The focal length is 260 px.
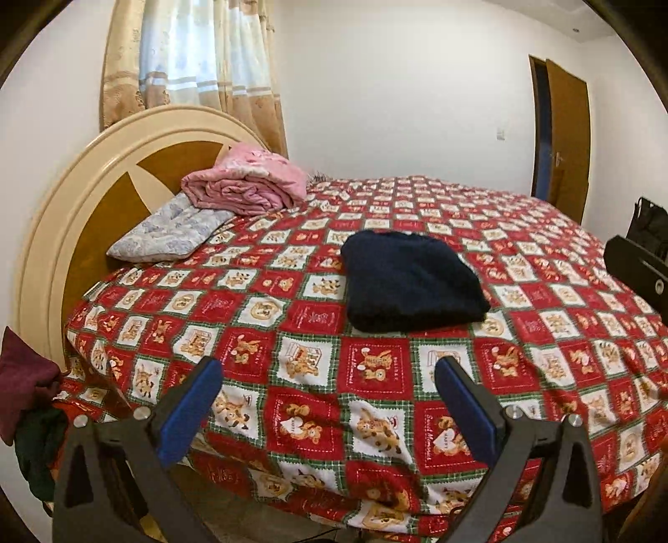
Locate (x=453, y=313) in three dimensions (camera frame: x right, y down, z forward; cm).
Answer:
(19.0, 4.2, 34.9)

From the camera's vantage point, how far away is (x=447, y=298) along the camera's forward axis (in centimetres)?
37.2

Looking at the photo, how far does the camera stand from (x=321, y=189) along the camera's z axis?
1.271 m

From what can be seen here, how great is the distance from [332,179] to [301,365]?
146.3 centimetres

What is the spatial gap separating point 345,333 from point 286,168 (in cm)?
92.2

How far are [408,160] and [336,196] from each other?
4.565 feet

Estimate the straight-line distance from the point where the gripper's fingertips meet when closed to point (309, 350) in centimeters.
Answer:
22.6

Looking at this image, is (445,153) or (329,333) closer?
(329,333)

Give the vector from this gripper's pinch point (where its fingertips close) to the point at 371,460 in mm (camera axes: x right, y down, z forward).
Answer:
(49, 155, 95)

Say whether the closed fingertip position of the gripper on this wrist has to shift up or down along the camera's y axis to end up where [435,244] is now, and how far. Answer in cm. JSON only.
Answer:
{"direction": "up", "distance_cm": 11.4}

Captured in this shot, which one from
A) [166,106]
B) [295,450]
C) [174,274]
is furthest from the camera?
[166,106]

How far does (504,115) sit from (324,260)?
8.392 ft

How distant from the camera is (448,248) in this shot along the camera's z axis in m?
0.439

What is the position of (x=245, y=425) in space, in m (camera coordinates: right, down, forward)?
(-0.099, 0.172, 0.269)

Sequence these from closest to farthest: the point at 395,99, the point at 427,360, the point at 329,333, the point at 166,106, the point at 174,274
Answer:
the point at 427,360, the point at 329,333, the point at 174,274, the point at 166,106, the point at 395,99

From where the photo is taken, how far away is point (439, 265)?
16.04 inches

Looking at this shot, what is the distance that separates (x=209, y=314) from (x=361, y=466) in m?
0.352

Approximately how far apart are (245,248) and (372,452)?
613 millimetres

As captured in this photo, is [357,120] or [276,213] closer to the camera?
[276,213]

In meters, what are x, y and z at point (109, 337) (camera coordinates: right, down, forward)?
(-0.461, 0.111, 0.389)

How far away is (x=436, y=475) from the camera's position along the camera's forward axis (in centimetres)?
19.9

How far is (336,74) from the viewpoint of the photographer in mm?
1682

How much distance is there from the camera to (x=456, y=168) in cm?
198.0

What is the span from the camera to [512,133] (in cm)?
167.1

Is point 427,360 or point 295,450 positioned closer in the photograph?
point 295,450

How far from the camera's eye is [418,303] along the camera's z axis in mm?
367

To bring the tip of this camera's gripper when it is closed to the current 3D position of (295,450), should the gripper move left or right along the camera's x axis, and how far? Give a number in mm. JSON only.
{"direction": "left", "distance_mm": 34}
